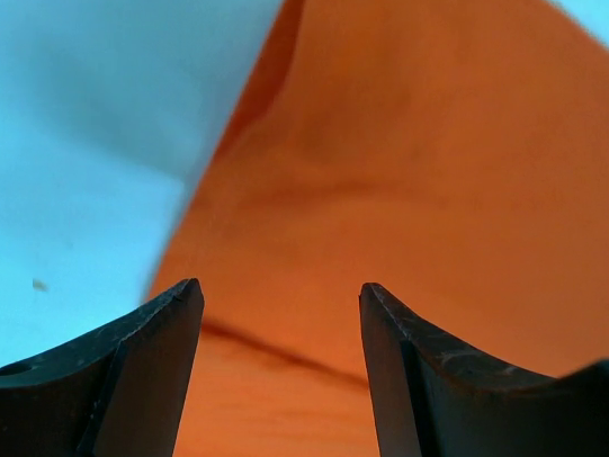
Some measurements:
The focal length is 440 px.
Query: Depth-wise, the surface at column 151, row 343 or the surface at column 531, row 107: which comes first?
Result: the surface at column 151, row 343
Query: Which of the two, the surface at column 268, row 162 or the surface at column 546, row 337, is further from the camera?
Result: the surface at column 546, row 337
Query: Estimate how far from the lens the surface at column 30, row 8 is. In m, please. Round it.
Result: around 0.14 m
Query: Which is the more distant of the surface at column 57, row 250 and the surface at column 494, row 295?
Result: the surface at column 494, row 295
